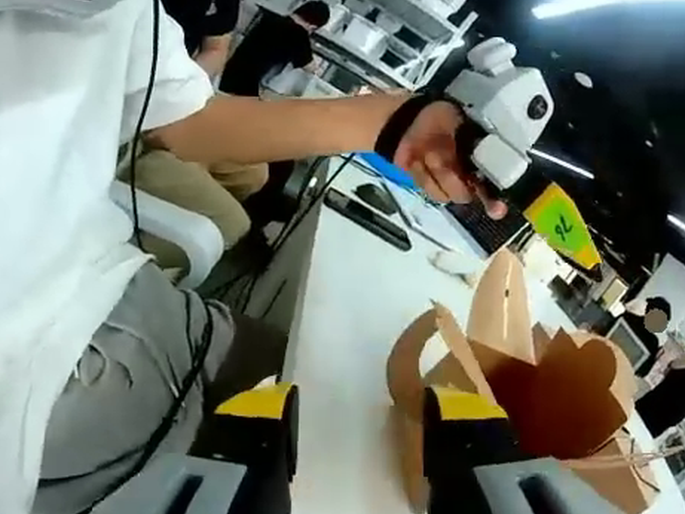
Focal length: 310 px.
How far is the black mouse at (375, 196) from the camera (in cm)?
66.3
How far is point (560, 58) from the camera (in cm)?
238.3
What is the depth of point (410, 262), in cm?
50.4
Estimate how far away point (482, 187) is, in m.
0.242
